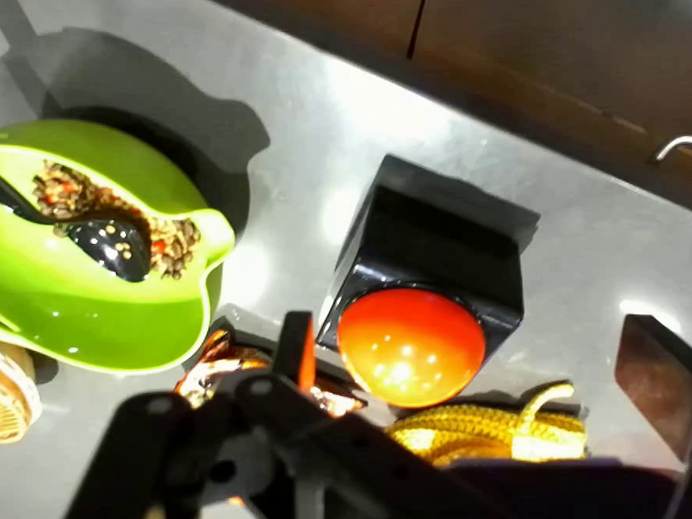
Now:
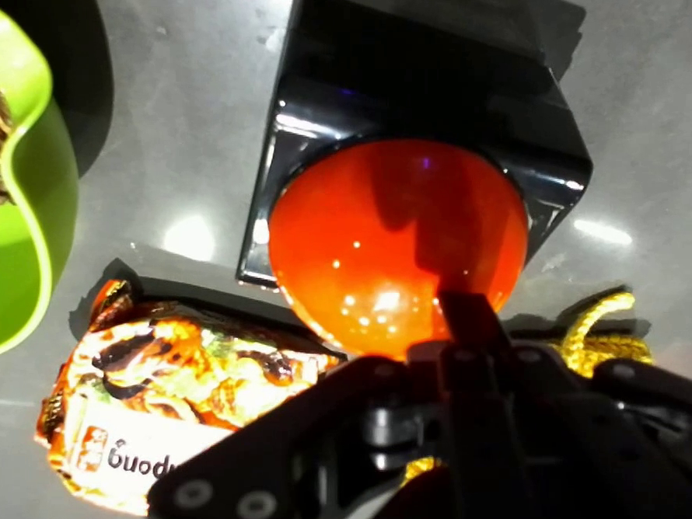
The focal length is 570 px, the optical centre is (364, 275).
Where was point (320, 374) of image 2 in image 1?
[347, 412]
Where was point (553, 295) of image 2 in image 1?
[518, 379]
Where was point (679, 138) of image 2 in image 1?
[593, 291]
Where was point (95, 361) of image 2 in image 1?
[200, 382]
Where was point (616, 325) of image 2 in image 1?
[565, 407]
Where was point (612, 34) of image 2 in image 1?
[544, 230]
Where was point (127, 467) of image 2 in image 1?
hidden
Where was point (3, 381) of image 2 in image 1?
[124, 387]
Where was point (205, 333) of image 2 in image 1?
hidden
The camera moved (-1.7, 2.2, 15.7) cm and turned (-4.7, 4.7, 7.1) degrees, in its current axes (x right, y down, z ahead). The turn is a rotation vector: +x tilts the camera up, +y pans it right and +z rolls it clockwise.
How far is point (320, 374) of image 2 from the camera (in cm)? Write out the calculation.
Match in image 1: (347, 412)
Lens distortion: small
With the camera's turn undone = (347, 412) rotated by (4.7, -4.7, -7.1) degrees = (315, 368)
Shift in y = 368 - 374 = -6 px, too small to triangulate
Depth by eye: about 34.9 cm
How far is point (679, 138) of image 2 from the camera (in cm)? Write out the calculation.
Match in image 1: (593, 291)
Lens distortion: small
With the camera's turn undone = (593, 291) rotated by (4.7, -4.7, -7.1) degrees = (538, 220)
Shift in x = 538 - 679 = -141 px
Pixels from centre = 538 - 364 = 174 px
Depth = (focal length * move right - pixels from centre * move ahead) / shift = (570 * (-1.7) - 174 * 15.7) / (-141) = (-969 - 2731.8) / (-141) = -3700.8 / (-141) = 26.2 cm
